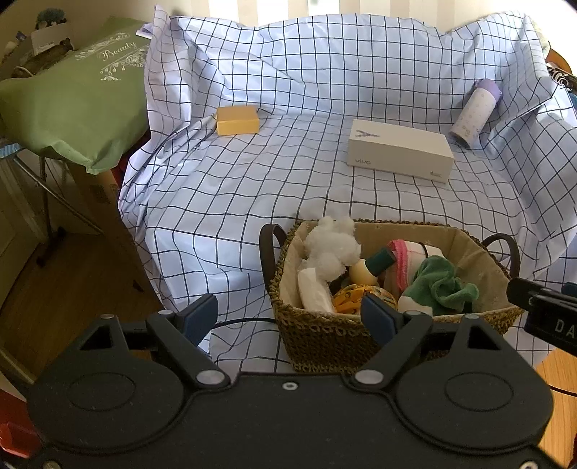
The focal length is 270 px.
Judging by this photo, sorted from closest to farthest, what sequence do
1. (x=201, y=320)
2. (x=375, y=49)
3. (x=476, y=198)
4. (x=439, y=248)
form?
(x=201, y=320), (x=439, y=248), (x=476, y=198), (x=375, y=49)

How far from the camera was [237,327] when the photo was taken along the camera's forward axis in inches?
11.43

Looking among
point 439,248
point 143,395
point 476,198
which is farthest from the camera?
point 476,198

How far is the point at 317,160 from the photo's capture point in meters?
0.433

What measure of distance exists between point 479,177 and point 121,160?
0.638 meters

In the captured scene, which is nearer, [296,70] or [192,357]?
[192,357]

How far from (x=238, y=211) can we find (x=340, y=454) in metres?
0.332

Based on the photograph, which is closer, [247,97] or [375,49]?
[375,49]

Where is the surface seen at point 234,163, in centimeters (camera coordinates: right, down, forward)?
(-9.5, -12.0, 43.5)

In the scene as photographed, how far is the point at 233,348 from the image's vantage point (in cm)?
25.9

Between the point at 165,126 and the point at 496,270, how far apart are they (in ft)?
1.659

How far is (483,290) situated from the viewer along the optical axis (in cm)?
22.3

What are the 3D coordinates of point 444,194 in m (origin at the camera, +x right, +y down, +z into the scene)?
(0.228, -0.061, 0.353)

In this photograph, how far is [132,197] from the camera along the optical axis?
16.84 inches

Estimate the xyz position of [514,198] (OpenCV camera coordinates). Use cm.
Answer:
(37.4, -6.2, 33.3)

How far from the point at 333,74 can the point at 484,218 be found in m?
0.437

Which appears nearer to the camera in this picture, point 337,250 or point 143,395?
point 143,395

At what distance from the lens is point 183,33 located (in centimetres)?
47.4

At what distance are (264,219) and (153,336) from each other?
0.270 meters

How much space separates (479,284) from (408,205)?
0.143m

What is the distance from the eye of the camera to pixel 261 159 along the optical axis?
1.414 ft

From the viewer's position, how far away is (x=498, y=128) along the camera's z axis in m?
0.395

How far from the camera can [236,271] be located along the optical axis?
1.148ft
